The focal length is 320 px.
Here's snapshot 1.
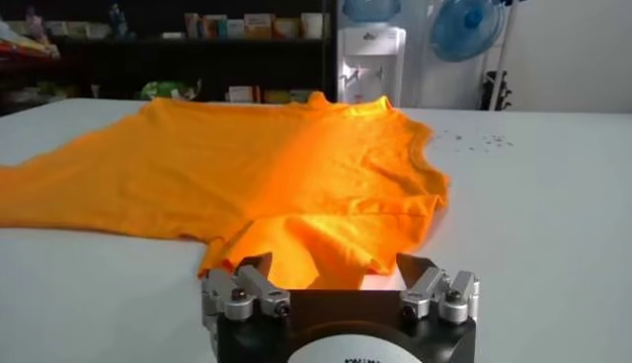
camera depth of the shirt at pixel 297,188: 14.1 inches.
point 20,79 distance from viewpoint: 88.5 inches.
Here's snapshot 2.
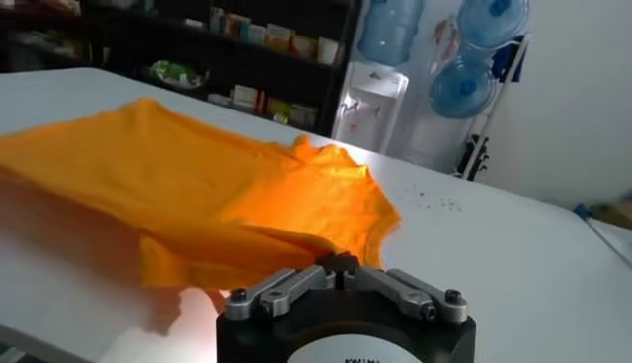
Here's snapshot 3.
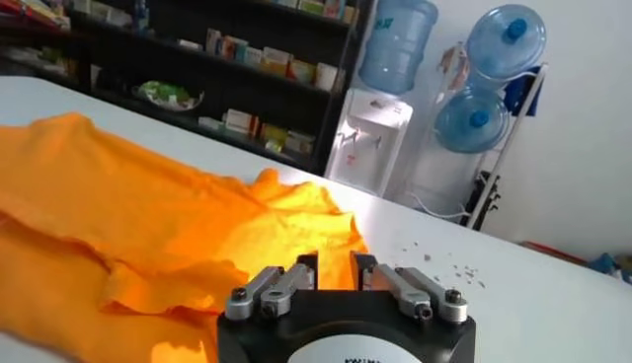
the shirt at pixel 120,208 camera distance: 13.7 inches.
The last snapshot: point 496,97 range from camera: 53.5 inches.
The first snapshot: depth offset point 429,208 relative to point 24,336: 3.7 inches.
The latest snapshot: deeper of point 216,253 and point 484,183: Point 484,183.
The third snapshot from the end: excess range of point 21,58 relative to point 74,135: 39.5 inches.
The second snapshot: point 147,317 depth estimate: 10.1 inches.
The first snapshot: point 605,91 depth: 66.4 inches.
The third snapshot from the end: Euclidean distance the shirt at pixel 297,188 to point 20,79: 114.0 inches.
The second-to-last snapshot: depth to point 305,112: 77.9 inches.
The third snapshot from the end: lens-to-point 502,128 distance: 20.3 inches.
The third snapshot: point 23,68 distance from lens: 81.7 inches.
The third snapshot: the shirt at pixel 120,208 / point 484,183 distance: 61.1 inches.
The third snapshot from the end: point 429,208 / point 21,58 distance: 81.3 inches.
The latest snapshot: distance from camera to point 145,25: 70.1 inches.
